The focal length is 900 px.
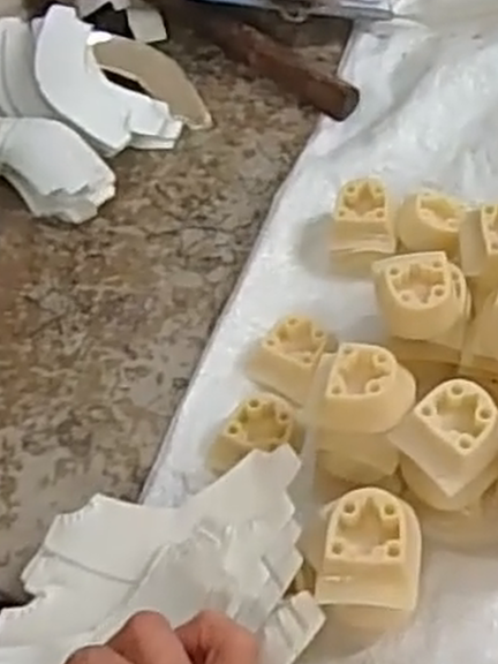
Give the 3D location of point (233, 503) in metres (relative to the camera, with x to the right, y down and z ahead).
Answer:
(-0.005, 0.070, 0.392)

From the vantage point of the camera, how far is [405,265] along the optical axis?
0.43m

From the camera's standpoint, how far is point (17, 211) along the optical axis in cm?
55.9

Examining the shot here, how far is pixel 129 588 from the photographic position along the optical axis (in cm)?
39.2

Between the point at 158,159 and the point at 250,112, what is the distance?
7.2 centimetres

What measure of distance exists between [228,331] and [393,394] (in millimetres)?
124

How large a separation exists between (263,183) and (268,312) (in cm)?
10.3

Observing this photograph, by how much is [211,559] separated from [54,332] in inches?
7.11

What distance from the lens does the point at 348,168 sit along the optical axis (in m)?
0.54

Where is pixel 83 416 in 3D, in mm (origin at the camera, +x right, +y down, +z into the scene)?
(-80, 40, 471)

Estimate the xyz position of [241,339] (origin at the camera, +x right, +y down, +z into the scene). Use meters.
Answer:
(-0.003, 0.003, 0.483)

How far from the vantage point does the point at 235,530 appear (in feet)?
1.26

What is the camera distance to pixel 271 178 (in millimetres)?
558

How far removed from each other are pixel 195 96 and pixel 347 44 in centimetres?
11.9

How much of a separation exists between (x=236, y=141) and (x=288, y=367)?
0.19m

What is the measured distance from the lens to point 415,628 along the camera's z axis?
1.285 ft

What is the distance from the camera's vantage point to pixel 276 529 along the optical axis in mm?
374

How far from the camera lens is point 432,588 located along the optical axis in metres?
0.40
